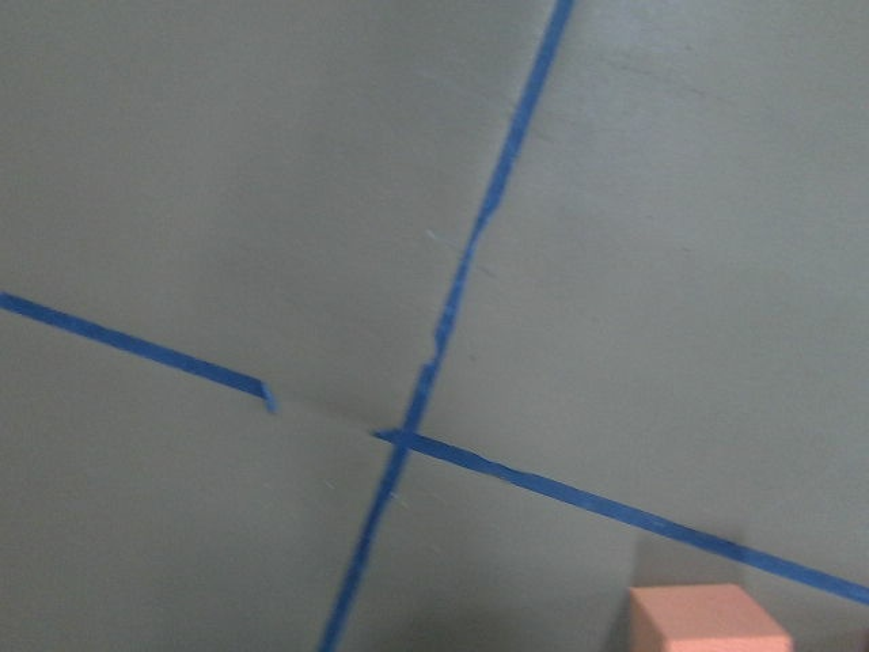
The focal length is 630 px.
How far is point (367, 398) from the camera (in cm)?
36.3
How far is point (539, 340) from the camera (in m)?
0.36
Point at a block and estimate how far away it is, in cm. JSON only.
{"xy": [704, 617], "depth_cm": 32.1}
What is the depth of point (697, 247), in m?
0.35
